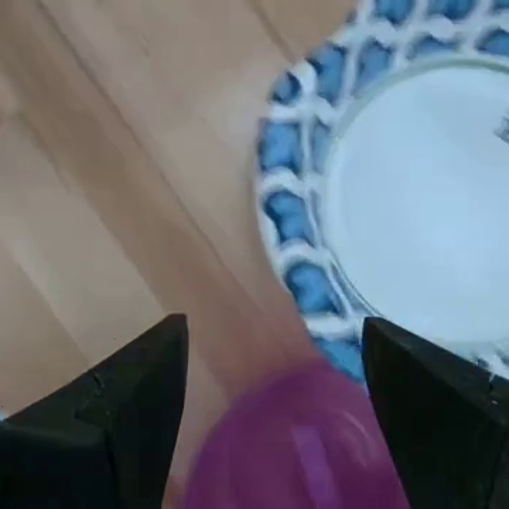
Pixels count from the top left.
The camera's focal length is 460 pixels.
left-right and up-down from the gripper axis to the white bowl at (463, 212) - right: 8.6 cm, then up: 0.5 cm
